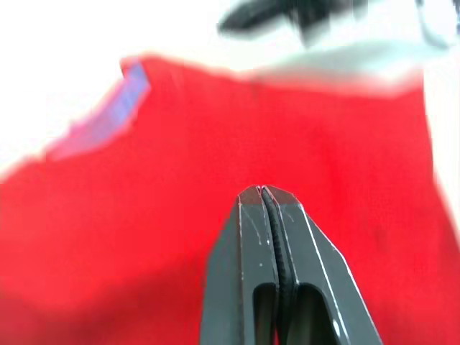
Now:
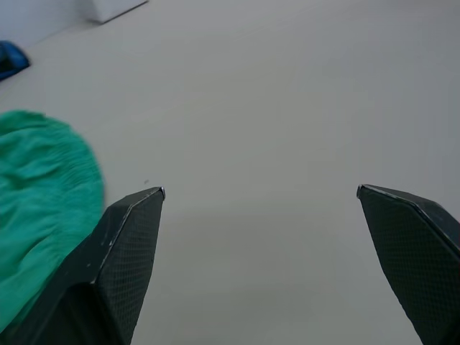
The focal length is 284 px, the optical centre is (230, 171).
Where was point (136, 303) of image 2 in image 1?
on the gripper
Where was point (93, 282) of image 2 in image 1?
on the gripper
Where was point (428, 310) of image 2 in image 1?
on the gripper
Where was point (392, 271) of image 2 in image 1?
on the gripper
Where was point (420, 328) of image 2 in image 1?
on the gripper
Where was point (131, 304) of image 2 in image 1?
on the gripper
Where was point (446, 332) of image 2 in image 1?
on the gripper
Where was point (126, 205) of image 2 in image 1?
on the gripper
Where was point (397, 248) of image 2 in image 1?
on the gripper
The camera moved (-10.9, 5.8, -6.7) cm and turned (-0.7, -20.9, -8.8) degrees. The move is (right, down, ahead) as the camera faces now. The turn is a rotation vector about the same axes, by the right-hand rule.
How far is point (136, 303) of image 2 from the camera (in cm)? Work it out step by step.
In image 1: it moves with the camera, so can't triangulate
Estimated depth ≈ 7.0 cm
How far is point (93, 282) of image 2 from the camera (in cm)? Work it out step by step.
In image 1: it moves with the camera, so can't triangulate
Estimated depth ≈ 5.4 cm
